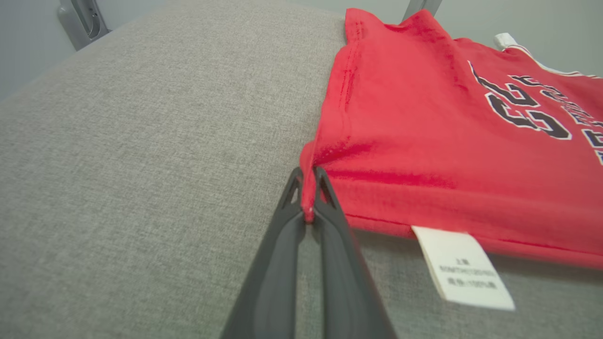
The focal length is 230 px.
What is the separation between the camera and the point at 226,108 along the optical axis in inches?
6.55

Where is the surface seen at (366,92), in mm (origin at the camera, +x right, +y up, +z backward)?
(53, 56, -185)

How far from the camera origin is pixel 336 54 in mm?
219

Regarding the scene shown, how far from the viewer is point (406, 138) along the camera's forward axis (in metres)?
0.150

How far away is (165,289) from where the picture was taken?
100 mm

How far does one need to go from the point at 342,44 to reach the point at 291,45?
0.058 meters

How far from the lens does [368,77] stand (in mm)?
197

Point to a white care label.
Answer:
(464, 266)

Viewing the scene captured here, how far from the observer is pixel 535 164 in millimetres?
148

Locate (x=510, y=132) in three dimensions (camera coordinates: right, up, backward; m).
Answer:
(0.161, 0.023, -0.171)

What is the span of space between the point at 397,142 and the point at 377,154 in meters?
0.018

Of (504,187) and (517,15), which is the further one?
(517,15)

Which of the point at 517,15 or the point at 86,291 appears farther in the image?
the point at 517,15

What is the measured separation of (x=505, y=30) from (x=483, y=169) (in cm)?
67.7

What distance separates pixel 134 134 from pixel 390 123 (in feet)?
0.559

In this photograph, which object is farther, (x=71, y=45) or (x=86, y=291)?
(x=71, y=45)

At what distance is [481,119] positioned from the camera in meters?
0.178

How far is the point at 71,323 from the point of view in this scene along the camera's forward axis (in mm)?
89
